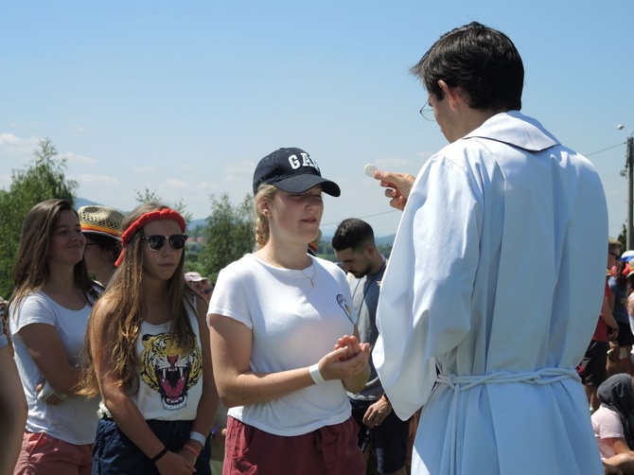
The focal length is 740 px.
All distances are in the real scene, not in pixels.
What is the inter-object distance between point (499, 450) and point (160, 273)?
2021mm

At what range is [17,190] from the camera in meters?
41.1

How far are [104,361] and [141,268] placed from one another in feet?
1.53

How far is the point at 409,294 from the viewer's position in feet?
7.02

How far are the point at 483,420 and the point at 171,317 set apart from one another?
1.88m

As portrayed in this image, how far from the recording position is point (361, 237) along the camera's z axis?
5.74m

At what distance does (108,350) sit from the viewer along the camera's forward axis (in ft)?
10.9

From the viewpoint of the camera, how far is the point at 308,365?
9.54ft

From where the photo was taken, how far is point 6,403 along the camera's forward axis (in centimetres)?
227

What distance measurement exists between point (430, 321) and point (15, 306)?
8.93 feet

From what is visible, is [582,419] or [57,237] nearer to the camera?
[582,419]

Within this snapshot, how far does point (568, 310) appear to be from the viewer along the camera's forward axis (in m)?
2.13

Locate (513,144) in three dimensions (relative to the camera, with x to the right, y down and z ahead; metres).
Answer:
(0.56, -0.27, 2.13)

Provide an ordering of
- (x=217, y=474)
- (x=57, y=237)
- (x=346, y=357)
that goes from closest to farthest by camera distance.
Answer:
(x=346, y=357)
(x=57, y=237)
(x=217, y=474)

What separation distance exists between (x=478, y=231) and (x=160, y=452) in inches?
74.2

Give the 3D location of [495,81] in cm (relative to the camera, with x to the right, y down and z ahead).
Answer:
(54, -47, 224)

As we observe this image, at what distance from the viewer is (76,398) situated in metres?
3.83

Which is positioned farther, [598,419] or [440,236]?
[598,419]

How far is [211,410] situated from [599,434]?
403 centimetres

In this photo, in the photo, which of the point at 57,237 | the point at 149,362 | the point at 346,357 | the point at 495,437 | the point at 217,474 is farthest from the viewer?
the point at 217,474

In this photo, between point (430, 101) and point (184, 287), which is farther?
point (184, 287)

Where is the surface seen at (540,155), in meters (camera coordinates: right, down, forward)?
(0.65, -0.24, 2.15)

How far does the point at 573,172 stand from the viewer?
2191 mm
